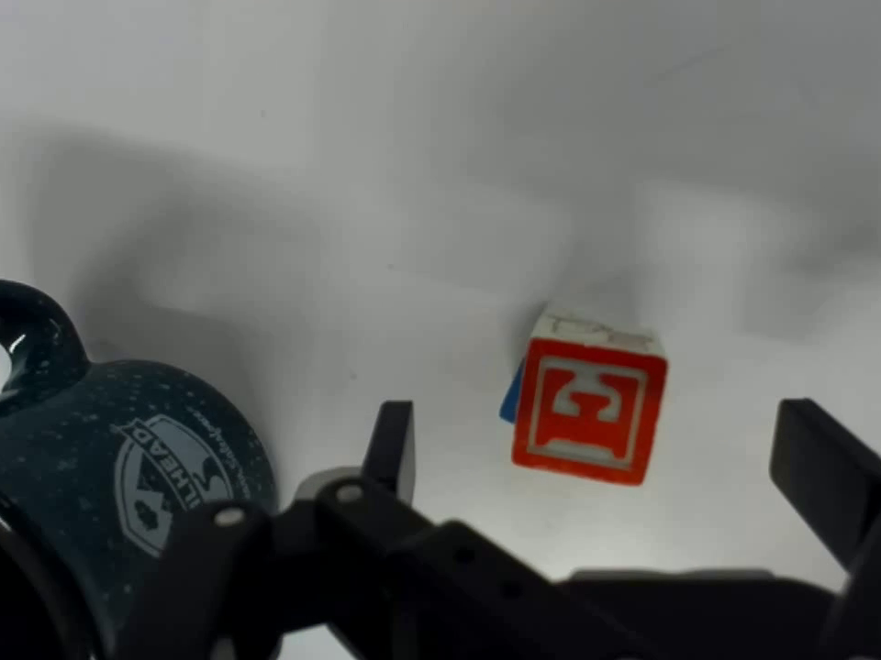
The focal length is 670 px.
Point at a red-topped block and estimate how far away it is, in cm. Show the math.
Pixel: (596, 365)
Edges: (575, 475), (604, 325)
Size in the image = √((604 - 575)² + (475 - 325)²) = 153 px
Actual size ≈ 3.5 cm
Distance = focal length × actual size / size in the image = 670 × 3.5 / 153 = 15.3 cm
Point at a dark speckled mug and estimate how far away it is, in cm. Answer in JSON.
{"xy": [40, 479], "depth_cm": 15.2}
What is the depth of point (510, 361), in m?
0.21
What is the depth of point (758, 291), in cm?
19.1
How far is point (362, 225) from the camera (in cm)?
20.9
